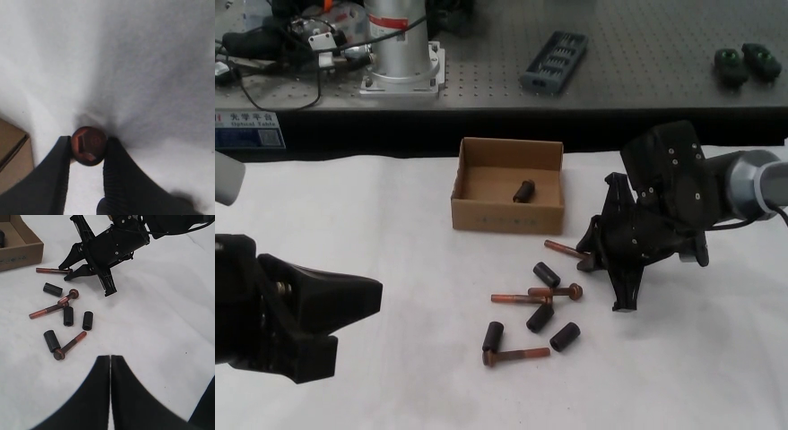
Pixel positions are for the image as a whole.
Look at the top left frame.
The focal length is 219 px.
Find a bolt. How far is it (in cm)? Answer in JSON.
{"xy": [88, 145], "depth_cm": 10.7}
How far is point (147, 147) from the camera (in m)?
0.108
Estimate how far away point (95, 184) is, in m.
0.152
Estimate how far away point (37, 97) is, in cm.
12.6
